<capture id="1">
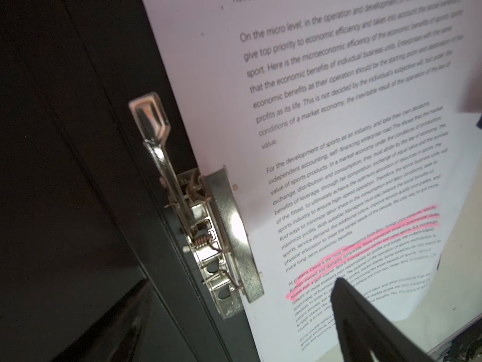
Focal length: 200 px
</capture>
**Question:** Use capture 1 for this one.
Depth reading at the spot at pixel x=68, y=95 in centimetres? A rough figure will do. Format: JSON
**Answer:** {"answer_cm": 7}

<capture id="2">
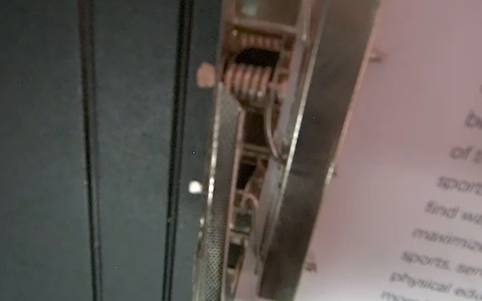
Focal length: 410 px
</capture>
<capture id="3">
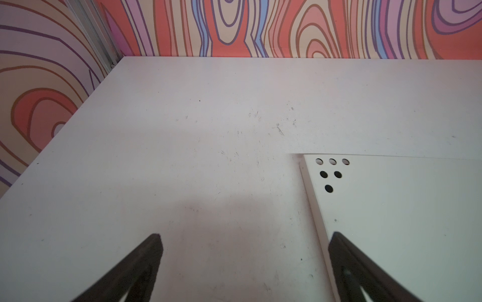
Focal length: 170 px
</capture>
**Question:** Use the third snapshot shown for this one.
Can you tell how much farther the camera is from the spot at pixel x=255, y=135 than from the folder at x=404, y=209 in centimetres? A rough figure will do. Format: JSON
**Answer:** {"answer_cm": 7}

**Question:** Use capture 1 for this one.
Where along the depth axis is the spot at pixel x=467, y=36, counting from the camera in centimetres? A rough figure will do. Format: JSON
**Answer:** {"answer_cm": 13}

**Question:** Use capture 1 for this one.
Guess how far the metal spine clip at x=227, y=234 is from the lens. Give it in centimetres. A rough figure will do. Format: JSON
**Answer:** {"answer_cm": 9}

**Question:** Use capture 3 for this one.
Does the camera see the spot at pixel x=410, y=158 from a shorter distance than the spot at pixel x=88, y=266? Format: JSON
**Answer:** {"answer": false}

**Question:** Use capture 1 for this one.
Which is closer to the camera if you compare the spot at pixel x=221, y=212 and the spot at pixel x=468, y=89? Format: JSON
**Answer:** {"answer": "spot at pixel x=221, y=212"}

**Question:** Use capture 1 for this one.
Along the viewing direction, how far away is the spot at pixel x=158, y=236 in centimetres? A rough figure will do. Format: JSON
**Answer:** {"answer_cm": 10}

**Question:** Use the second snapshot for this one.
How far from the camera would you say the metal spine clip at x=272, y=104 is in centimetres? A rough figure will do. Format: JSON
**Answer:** {"answer_cm": 8}

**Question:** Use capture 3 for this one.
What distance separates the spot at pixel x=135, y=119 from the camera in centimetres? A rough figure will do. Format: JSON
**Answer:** {"answer_cm": 24}

